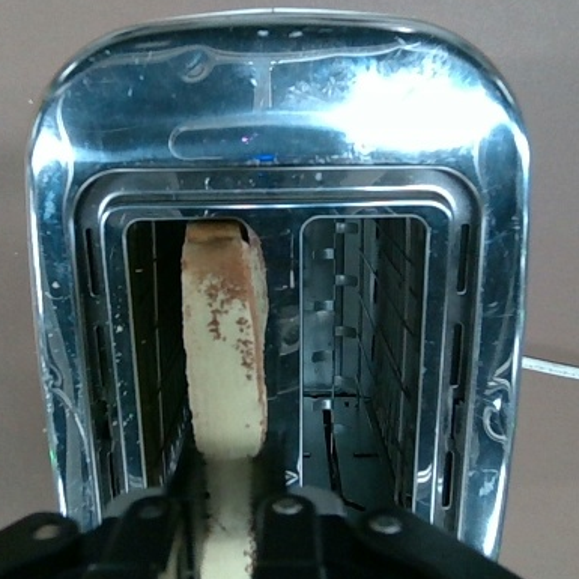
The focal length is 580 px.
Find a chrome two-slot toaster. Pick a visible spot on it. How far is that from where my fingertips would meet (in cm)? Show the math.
Where the fingertips would meet: at (232, 462), depth ≈ 16.4 cm
Chrome two-slot toaster: at (360, 139), depth ≈ 16.1 cm
Ahead = object depth − fingertip depth = 16.1 − 16.4 = -0.3 cm
Right of the fingertips ≈ 3.5 cm
Down from the fingertips ≈ -9.1 cm
Straight-line distance = √(ahead² + right² + down²) = √((-0.3)² + 3.5² + (-9.1)²) = 9.8 cm
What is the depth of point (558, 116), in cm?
33.3
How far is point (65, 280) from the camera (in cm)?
17.4
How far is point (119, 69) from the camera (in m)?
0.161
